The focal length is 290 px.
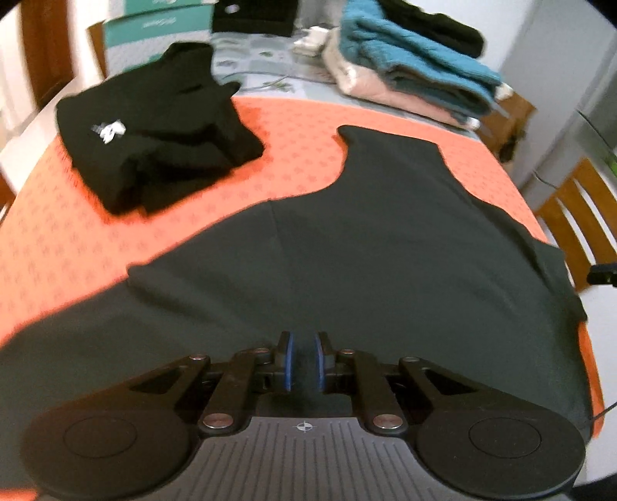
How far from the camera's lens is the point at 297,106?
1.305ft

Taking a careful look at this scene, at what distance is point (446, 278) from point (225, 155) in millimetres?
245

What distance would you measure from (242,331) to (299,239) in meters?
0.089

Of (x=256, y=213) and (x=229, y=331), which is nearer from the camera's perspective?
(x=229, y=331)

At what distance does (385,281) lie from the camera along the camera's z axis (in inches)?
9.50

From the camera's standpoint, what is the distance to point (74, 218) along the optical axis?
0.715ft

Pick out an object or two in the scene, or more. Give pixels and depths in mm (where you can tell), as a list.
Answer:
- wooden chair [579,215]
- folded black garment [154,135]: 245 mm
- orange flower-print tablecloth [77,239]: 208 mm

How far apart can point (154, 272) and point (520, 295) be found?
37.9 centimetres

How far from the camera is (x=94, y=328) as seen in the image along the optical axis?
16.6cm

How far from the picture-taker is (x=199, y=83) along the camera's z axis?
306 millimetres

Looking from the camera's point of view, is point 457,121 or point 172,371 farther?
point 457,121

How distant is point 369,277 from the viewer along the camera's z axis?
0.240m

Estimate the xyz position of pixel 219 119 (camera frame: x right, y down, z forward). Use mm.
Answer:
(-82, -144, 246)

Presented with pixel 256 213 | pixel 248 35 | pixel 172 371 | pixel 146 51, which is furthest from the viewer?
pixel 248 35

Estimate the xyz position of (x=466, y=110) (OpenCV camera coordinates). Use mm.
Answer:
(317, -309, 440)

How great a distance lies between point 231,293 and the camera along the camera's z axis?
0.204 meters

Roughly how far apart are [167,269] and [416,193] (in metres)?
0.281

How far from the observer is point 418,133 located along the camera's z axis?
0.438 metres
